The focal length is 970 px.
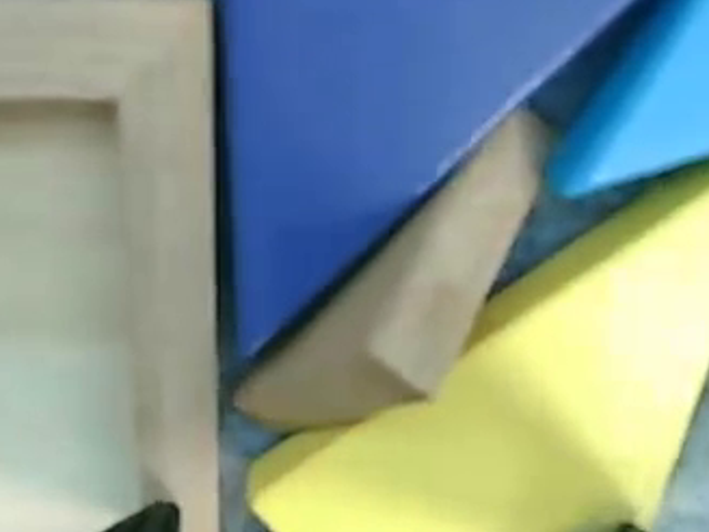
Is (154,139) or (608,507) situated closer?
(154,139)

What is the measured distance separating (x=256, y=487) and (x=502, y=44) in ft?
0.19

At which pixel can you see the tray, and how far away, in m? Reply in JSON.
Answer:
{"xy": [178, 269], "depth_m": 0.102}

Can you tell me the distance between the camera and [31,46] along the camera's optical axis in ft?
0.30

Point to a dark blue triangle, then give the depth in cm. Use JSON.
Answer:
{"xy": [381, 76], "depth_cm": 9.4}

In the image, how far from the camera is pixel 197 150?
0.10 m

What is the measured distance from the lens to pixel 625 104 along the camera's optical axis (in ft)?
0.33

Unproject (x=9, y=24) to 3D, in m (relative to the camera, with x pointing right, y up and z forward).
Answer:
(-0.032, 0.023, 0.091)

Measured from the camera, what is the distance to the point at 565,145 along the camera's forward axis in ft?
0.35

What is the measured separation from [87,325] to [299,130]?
0.04 meters

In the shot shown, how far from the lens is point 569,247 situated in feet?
0.37

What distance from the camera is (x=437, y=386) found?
94 mm

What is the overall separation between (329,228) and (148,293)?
0.068 feet

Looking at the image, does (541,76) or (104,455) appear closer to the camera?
(541,76)

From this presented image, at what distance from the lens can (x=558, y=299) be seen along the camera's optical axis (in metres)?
0.11

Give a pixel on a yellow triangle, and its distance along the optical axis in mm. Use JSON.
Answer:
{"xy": [511, 463], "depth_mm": 114}

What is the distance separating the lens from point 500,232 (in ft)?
0.34

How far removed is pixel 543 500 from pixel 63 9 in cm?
7.5

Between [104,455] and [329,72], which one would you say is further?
[104,455]

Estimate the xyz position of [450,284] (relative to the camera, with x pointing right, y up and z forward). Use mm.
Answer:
(9, -2, 98)
